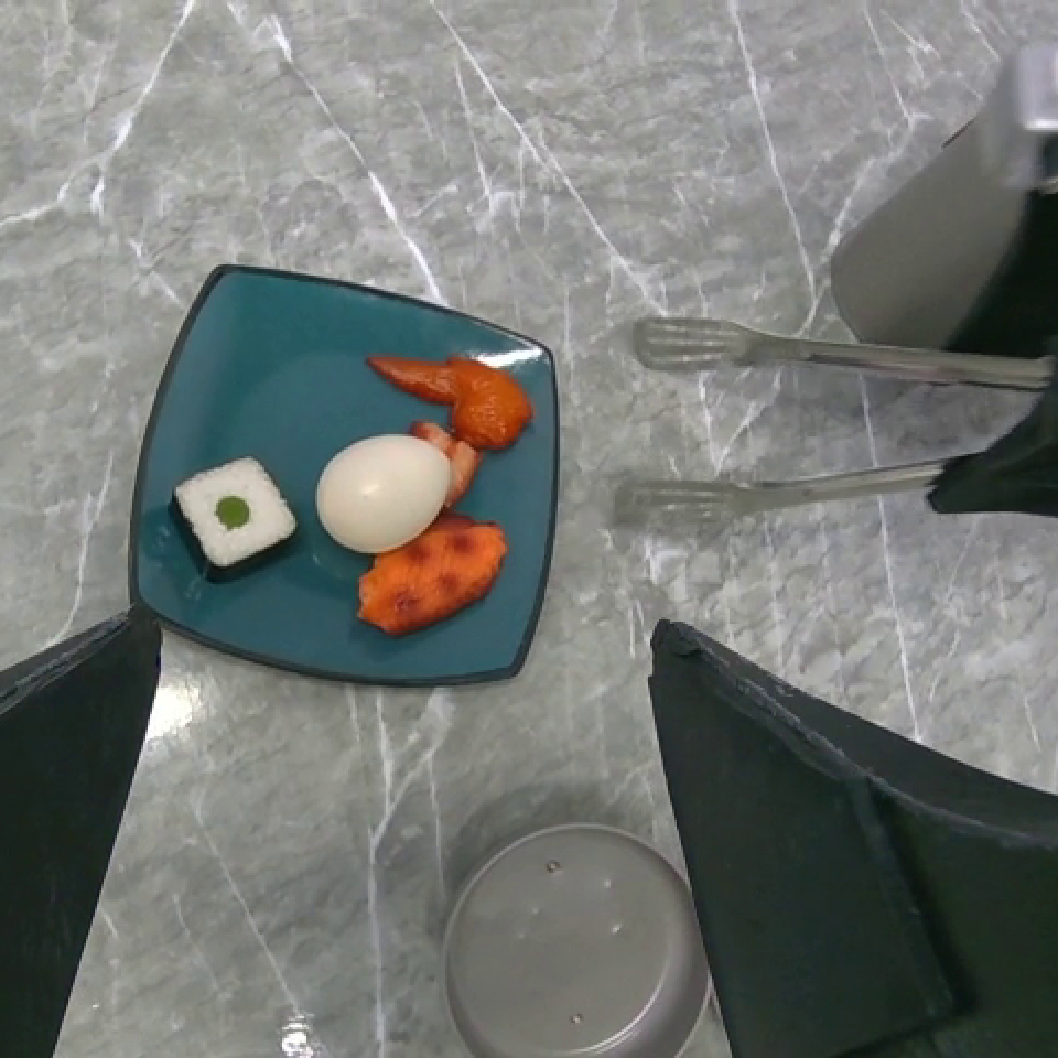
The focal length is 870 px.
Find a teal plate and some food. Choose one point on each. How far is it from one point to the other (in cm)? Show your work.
Teal plate: pixel (270, 380), depth ≈ 39.8 cm
Food: pixel (417, 585), depth ≈ 37.1 cm
Difference across the image ≈ 11.6 cm
Depth difference = 39.8 - 37.1 = 2.7 cm
Distance = √(difference across the image² + depth difference²) = √(11.6² + 2.7²) = 11.9 cm
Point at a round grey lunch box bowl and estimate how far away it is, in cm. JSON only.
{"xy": [574, 946], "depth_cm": 36.5}
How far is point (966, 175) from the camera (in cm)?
42.4
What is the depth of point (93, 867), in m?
0.124
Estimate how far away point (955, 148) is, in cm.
43.7
